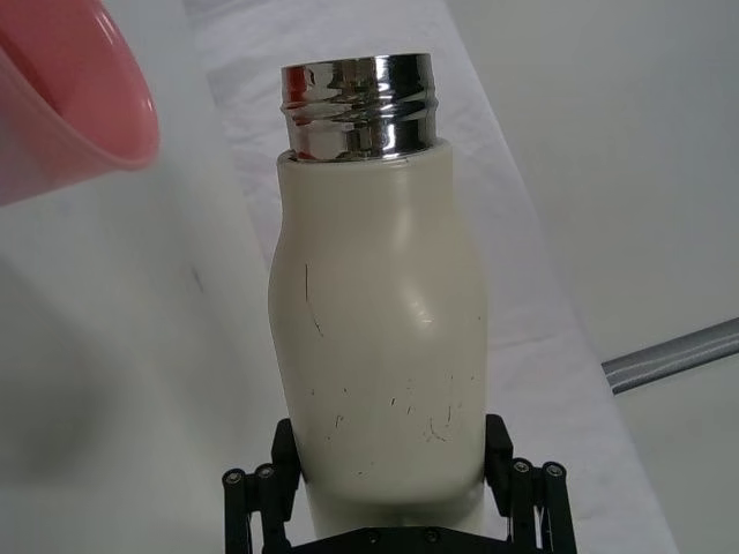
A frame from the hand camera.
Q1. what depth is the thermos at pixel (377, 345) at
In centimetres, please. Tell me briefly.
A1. About 12cm.

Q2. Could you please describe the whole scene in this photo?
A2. A black gripper is holding a scuffed, cream-coloured bottle with a shiny metal threaded neck. A pink cup-like object is partly visible at the upper left, and a grey rod or tube comes in from the right. Beneath them are a pale surface and a strip of white cloth.

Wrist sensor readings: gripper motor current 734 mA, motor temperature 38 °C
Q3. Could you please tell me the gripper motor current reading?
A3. 734 mA

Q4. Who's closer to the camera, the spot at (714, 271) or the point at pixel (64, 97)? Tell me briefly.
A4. The point at pixel (64, 97) is nearer.

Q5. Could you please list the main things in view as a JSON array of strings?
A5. ["cream bottle with metal neck", "pink cup-like object", "black gripper", "white cloth", "grey rod or tube"]

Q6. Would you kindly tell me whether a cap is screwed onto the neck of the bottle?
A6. No, the neck is uncapped, with its metal threads exposed.

